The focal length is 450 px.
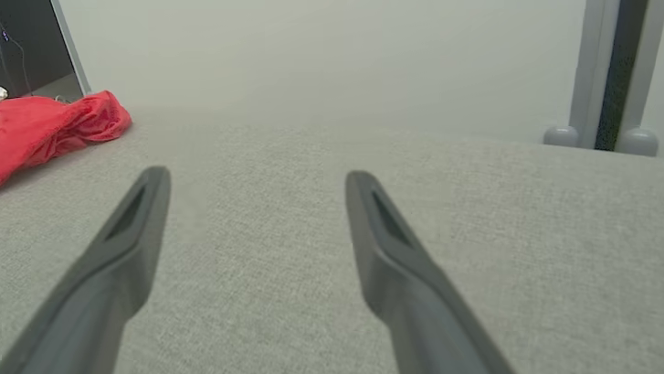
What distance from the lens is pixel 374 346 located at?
0.201 metres

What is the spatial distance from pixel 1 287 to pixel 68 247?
0.045m

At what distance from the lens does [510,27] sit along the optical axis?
58.4cm

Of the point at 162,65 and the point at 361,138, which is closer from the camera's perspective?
the point at 361,138

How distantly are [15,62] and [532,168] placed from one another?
82.46 inches

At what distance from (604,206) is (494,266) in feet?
0.295

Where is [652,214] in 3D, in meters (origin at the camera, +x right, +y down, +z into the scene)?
(0.174, 0.014, 0.270)

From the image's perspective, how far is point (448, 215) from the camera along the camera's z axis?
276mm

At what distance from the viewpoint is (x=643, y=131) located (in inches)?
23.56

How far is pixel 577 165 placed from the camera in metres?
0.329

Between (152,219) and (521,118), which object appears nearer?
(152,219)

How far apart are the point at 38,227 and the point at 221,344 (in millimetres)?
196

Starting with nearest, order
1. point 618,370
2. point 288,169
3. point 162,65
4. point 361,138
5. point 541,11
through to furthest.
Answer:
point 618,370
point 288,169
point 361,138
point 541,11
point 162,65

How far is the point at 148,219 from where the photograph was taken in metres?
0.086

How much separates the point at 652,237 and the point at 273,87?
0.620 meters

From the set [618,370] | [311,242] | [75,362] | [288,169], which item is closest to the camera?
[75,362]

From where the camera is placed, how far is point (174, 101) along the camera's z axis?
0.891 metres

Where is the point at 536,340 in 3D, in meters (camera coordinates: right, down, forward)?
(0.082, 0.062, 0.199)

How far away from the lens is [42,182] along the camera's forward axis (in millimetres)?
364

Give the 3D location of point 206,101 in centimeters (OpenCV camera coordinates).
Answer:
(-24.8, -17.1, 85.3)

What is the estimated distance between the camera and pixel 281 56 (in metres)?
0.734

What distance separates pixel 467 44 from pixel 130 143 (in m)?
0.450

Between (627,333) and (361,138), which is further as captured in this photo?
(361,138)
